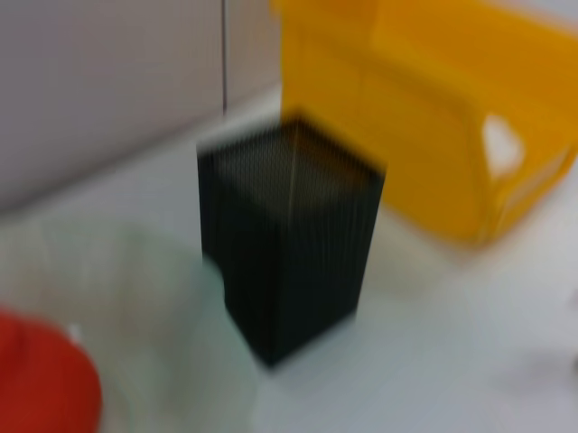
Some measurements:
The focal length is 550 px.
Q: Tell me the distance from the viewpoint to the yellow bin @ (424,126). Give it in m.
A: About 0.361 metres from the camera.
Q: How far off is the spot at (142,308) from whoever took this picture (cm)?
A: Roughly 31.8 centimetres from the viewpoint.
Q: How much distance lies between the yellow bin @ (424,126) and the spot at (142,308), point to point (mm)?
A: roughly 211 millimetres
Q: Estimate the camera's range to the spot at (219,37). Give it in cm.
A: I'd estimate 46.6 centimetres.
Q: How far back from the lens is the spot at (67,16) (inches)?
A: Approximately 14.1 inches.
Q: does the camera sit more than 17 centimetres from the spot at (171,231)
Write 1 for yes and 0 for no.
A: 1
